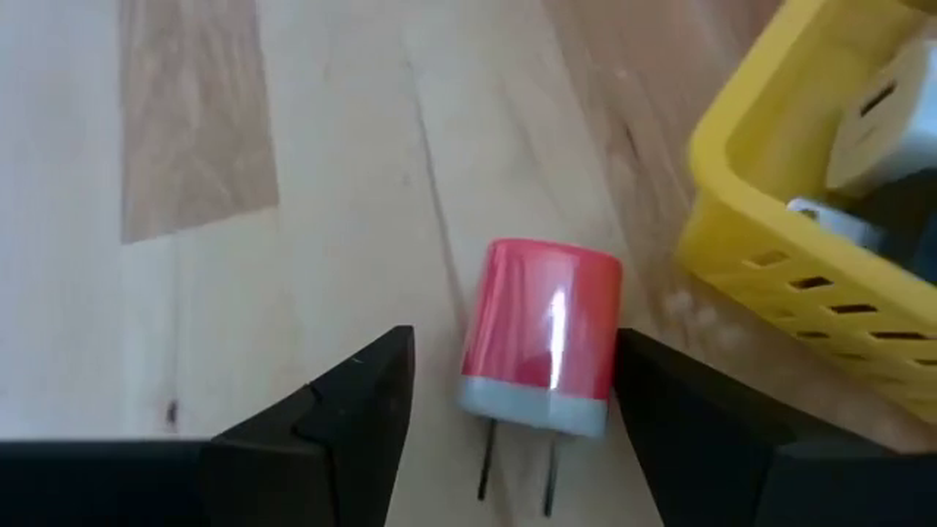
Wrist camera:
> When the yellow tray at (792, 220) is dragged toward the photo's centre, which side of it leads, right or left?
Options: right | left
left
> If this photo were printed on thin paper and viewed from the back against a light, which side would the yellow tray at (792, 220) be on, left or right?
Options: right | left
left
